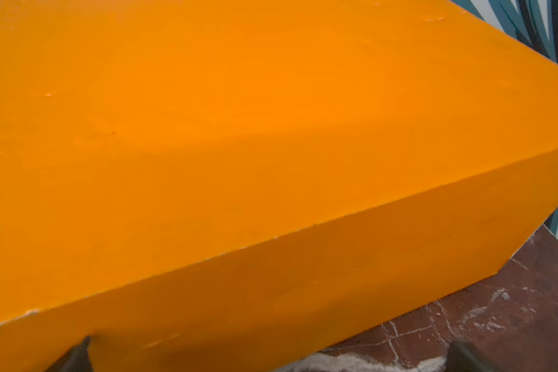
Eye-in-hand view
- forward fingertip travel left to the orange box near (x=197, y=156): 1.8 in
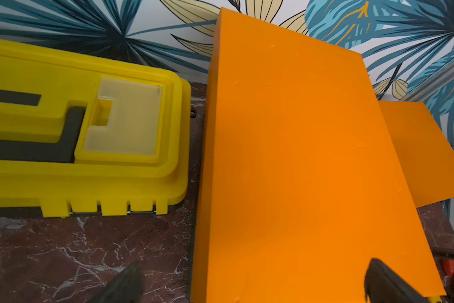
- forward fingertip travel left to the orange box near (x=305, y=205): 4.4 in
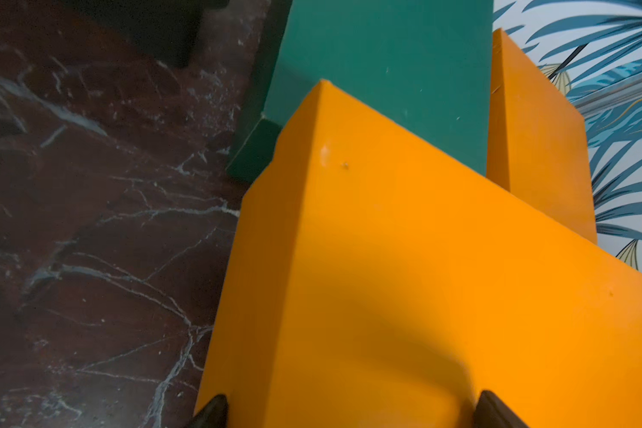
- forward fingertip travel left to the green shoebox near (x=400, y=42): 9.8 in
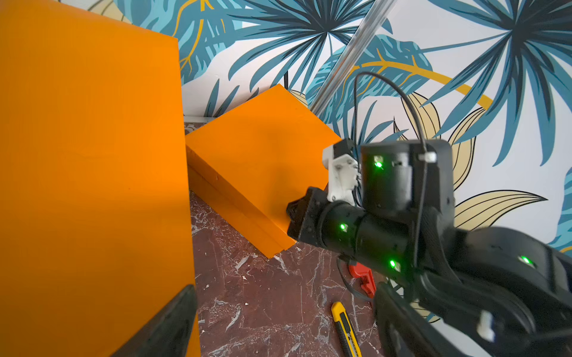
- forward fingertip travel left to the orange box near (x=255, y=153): 11.9 in
